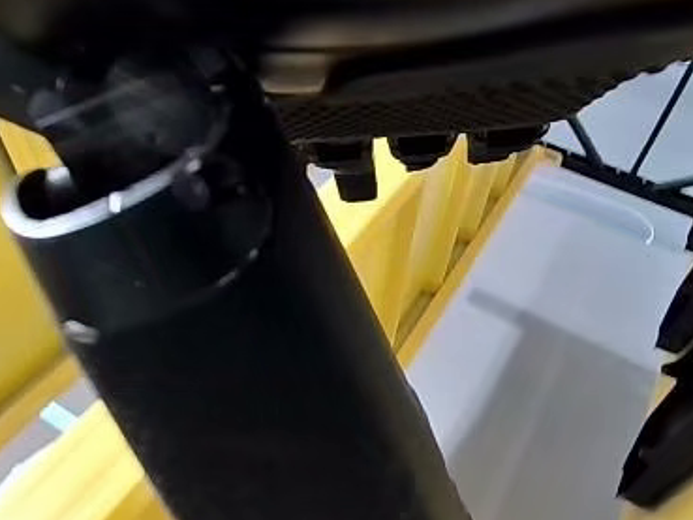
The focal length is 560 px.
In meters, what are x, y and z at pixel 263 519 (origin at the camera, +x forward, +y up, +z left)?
(0.062, -0.029, 0.009)

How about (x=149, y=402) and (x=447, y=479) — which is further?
(x=447, y=479)

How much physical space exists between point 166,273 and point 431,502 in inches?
1.81

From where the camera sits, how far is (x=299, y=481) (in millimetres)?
60

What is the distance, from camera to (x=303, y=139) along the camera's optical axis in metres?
0.074

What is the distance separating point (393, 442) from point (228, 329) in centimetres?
2.6

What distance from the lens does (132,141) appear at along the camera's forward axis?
0.050 meters

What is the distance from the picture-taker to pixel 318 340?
0.056 metres

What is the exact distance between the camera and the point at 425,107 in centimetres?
6.6

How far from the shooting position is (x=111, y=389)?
0.054 metres

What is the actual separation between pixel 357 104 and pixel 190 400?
36 mm

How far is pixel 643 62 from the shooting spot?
0.059m

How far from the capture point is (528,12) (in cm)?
5.1

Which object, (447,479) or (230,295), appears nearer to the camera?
(230,295)

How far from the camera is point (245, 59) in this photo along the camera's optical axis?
0.052 meters

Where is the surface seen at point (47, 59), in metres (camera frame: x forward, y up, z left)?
(0.050, 0.018, 0.026)

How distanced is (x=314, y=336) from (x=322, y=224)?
0.012 metres

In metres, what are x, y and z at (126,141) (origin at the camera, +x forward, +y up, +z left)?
(0.050, 0.010, 0.019)
